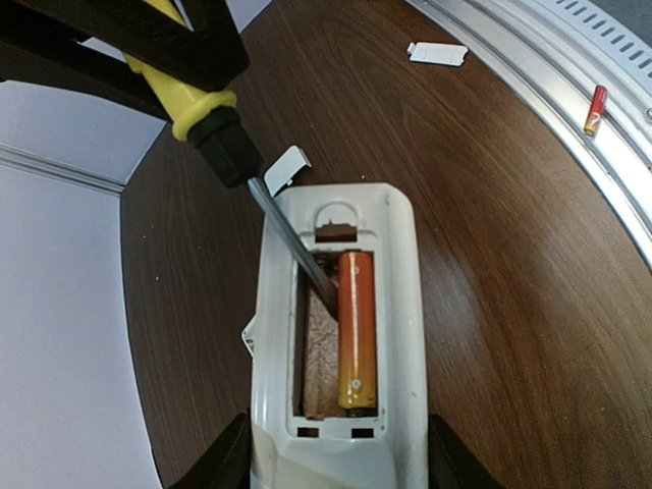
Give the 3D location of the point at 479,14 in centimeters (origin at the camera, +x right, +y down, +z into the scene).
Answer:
(14.1, -23.5, 26.0)

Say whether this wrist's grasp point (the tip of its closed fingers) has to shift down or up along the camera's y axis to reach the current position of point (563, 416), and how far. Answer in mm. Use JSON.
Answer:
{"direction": "down", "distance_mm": 57}

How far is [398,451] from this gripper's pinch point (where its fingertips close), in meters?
0.025

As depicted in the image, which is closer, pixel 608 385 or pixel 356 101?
pixel 608 385

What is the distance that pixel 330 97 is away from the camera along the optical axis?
352 mm

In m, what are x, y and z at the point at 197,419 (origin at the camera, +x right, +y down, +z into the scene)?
(-0.187, 0.223, 0.403)

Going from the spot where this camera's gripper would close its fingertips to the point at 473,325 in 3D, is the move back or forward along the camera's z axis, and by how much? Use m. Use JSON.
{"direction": "forward", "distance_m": 0.138}

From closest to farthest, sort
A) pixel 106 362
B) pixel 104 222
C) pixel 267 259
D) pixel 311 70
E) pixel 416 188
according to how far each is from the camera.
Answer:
pixel 267 259 → pixel 416 188 → pixel 311 70 → pixel 106 362 → pixel 104 222

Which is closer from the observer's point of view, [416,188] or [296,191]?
[296,191]

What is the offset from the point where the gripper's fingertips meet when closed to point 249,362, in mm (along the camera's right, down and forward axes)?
(-96, 65, 264)

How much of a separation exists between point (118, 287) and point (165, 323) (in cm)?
24.7

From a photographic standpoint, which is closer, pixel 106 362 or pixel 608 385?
pixel 608 385

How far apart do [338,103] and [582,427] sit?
14.44 inches

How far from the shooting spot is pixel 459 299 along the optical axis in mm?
241

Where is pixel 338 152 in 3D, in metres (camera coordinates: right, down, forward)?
(0.003, -0.102, 0.332)

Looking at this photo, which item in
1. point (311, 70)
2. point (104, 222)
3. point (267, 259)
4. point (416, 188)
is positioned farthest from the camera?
point (104, 222)

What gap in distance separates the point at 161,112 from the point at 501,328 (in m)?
0.233

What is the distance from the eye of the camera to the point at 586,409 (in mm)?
172

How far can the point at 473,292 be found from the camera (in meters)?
0.236

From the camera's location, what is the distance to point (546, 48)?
0.218 metres

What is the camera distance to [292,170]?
35.1cm

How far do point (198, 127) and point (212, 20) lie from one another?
3.0cm

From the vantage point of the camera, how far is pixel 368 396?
0.081 m

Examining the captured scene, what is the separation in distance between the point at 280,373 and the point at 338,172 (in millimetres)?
267

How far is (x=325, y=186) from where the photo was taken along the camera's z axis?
4.21 inches

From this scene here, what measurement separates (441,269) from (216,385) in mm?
304

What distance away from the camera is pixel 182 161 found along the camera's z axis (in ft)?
1.745
